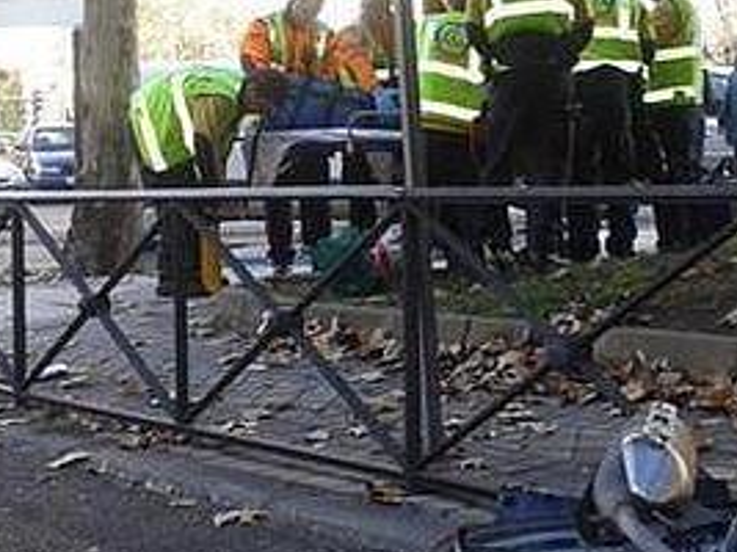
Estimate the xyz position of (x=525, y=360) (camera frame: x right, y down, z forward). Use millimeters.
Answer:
(550, 294, 6886)

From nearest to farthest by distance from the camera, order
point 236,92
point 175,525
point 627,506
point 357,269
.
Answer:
point 627,506
point 175,525
point 357,269
point 236,92

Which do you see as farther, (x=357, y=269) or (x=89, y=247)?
(x=89, y=247)

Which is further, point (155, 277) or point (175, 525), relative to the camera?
point (155, 277)

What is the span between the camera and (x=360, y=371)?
8339mm

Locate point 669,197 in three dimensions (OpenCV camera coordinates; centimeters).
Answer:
(88, -23, 574)

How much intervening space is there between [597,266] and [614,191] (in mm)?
3247

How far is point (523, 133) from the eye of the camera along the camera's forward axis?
34.0 feet

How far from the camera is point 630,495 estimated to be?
342 centimetres

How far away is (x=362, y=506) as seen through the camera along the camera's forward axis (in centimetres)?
684

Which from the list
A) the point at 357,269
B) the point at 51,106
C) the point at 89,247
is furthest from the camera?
the point at 51,106

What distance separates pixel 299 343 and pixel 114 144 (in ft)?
32.2

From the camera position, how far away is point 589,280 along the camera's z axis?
28.8 feet

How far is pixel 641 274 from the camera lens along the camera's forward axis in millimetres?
8415

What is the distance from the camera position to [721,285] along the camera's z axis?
8521 mm

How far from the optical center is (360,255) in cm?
707

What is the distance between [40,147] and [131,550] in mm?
27559

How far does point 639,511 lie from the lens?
3.42m

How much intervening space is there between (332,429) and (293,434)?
0.65 ft

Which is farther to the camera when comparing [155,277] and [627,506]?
[155,277]

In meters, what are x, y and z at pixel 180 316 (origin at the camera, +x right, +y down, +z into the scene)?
(-0.77, 0.17, 8.26)

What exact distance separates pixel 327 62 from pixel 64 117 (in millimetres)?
29092

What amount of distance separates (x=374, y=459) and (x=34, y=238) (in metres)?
2.64
